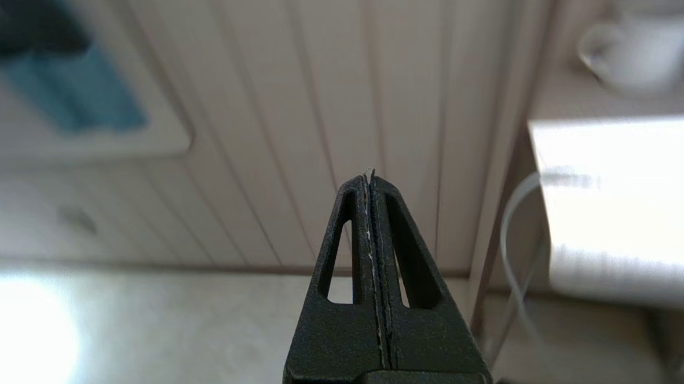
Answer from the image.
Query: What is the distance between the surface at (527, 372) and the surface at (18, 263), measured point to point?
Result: 177.4 centimetres
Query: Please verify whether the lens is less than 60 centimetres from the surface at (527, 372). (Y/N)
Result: N
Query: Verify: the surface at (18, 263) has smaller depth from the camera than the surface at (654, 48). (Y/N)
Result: N
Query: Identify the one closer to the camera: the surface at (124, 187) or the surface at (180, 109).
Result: The surface at (180, 109)
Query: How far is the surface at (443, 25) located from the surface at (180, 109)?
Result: 52.2 centimetres
